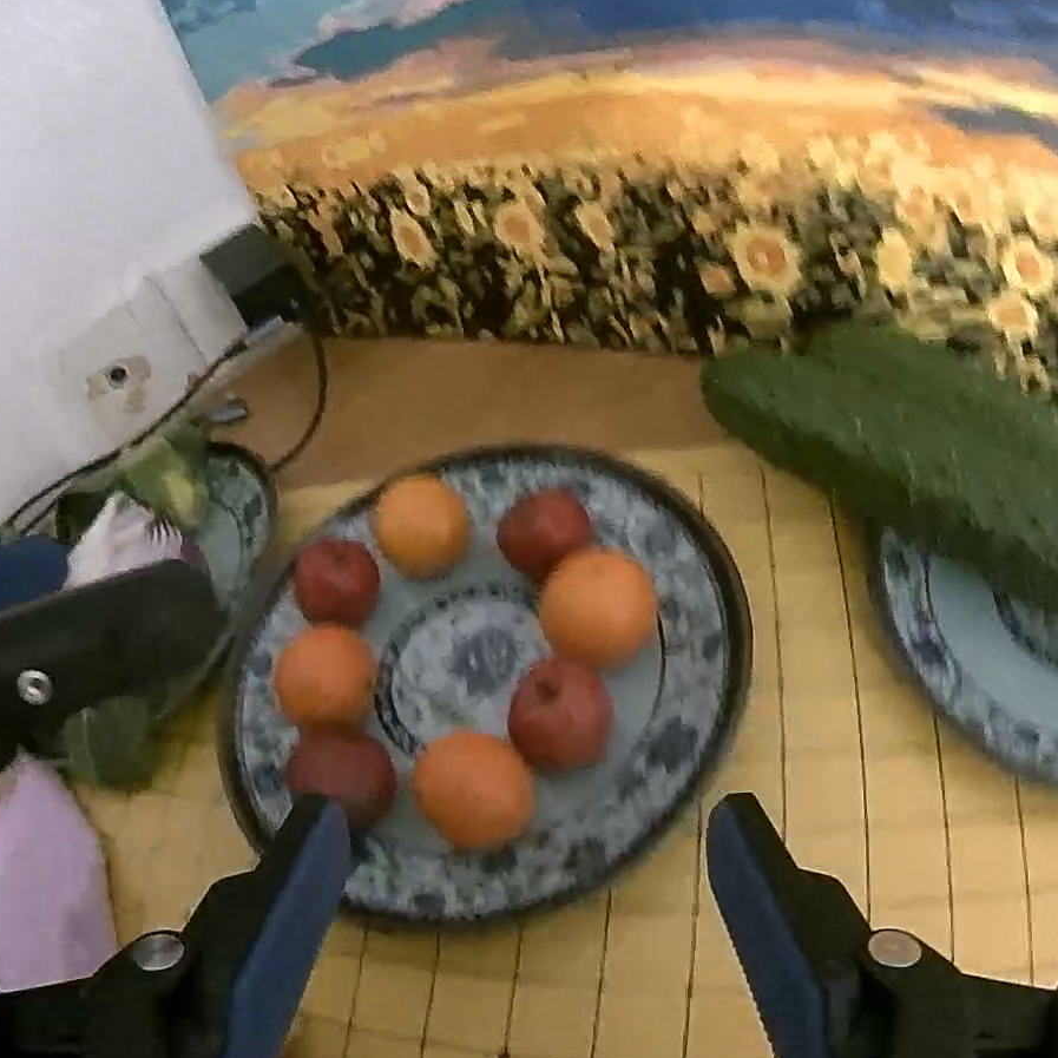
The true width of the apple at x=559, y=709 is 2.7 centimetres.
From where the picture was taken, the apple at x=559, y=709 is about 18.9 centimetres away.
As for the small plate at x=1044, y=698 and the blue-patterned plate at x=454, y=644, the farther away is the blue-patterned plate.
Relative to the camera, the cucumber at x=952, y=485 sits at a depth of 17.5 centimetres.
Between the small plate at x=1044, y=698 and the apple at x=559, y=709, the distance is 14.8 centimetres.
